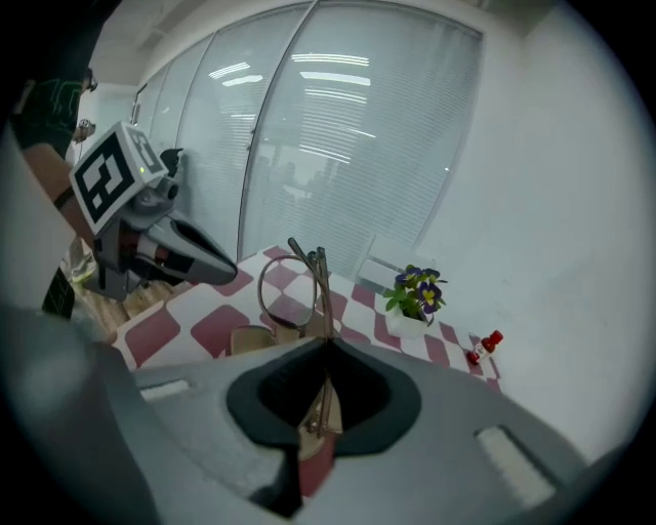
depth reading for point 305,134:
67 centimeters.
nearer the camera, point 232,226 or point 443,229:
Point 443,229.
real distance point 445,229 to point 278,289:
77 centimeters.
